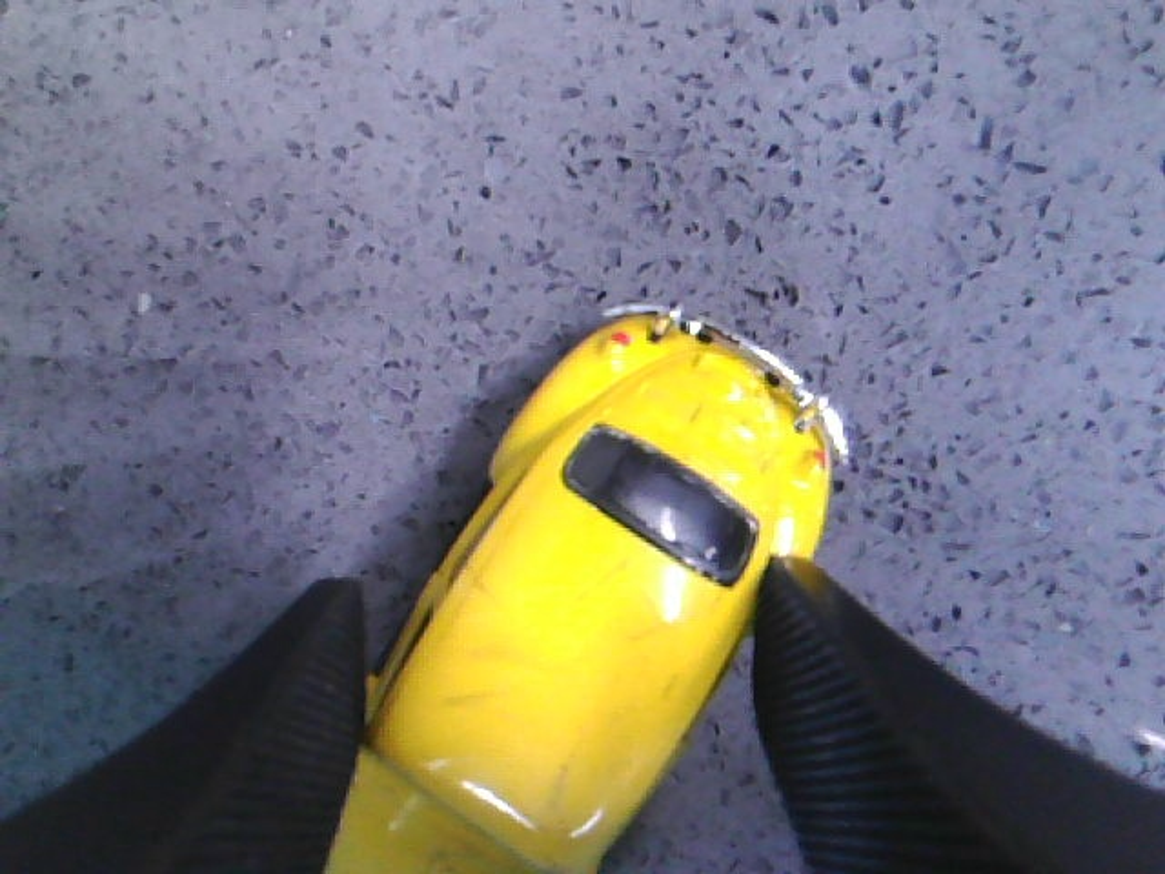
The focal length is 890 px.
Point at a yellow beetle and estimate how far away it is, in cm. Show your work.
Position in the image: (568, 641)
Endpoints: (454, 547), (699, 711)
Apparent size = √((699 − 454)² + (711 − 547)²) = 295 px
True size ≈ 3.8 cm
Distance from the camera = focal length × true size ÷ apparent size = 890 × 3.8 ÷ 295 = 11.5 cm
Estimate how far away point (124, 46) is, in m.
0.157
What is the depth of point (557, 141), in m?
0.143
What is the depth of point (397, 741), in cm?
11.3
